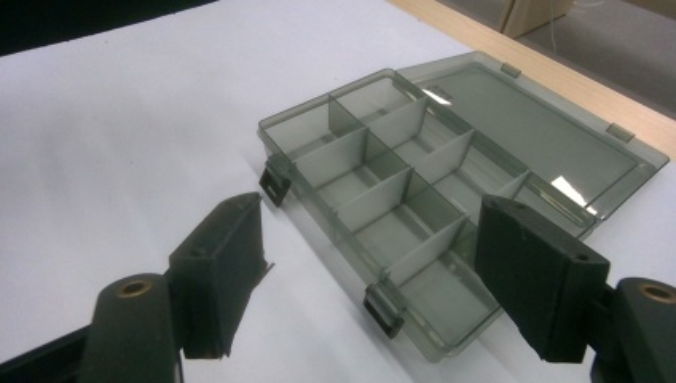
the point at (461, 276) z-depth (inches): 8.9
camera-to-point at (657, 128) distance (inches): 13.5
camera distance the point at (43, 131) minus the point at (415, 236) (inches): 2.4
